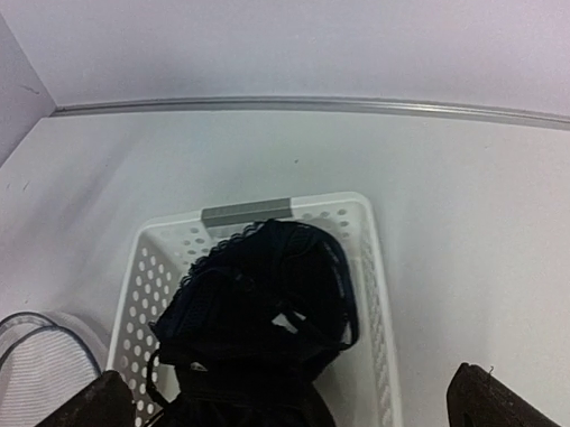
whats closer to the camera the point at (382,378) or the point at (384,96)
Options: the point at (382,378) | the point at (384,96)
the point at (382,378)
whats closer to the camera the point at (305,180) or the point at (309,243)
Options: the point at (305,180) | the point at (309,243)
the point at (309,243)
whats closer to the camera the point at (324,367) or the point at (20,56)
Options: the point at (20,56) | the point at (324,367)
the point at (324,367)
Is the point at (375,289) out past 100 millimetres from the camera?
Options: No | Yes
Yes
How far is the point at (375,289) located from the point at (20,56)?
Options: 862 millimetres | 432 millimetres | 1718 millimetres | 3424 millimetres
862 millimetres
